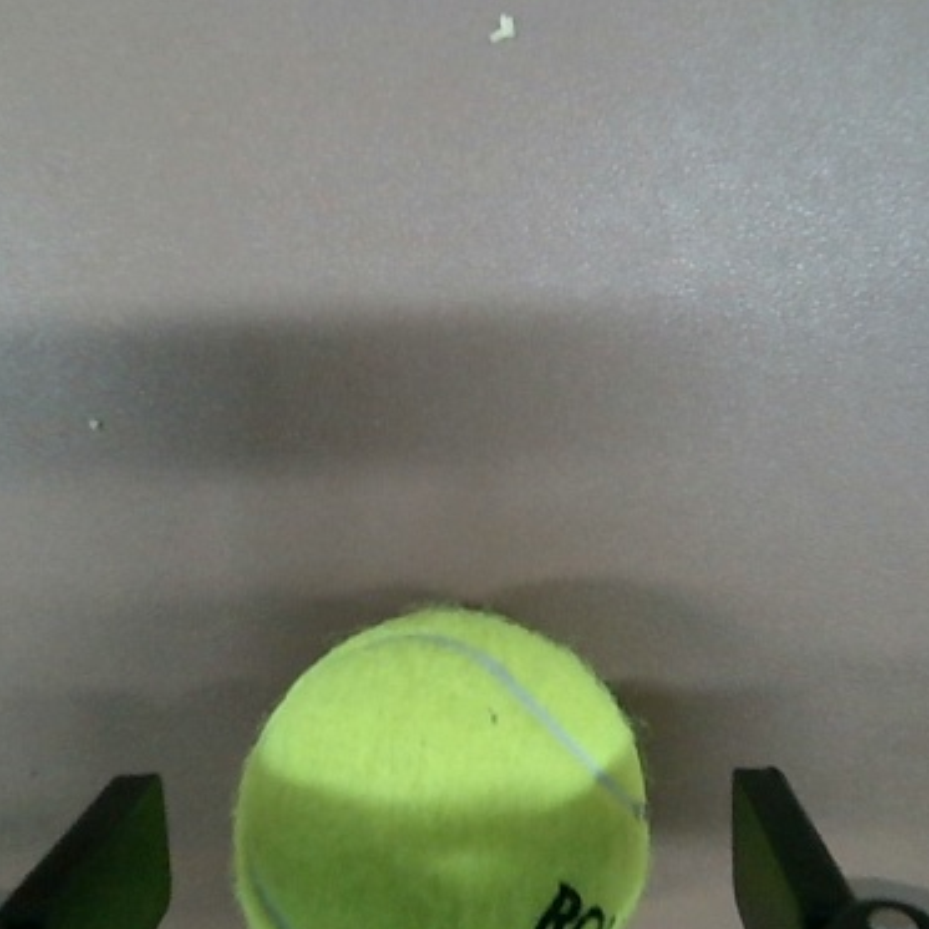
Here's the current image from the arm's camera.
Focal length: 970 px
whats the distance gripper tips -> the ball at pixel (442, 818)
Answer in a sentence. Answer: The ball at pixel (442, 818) is located 32mm from the end effector's fingertips.
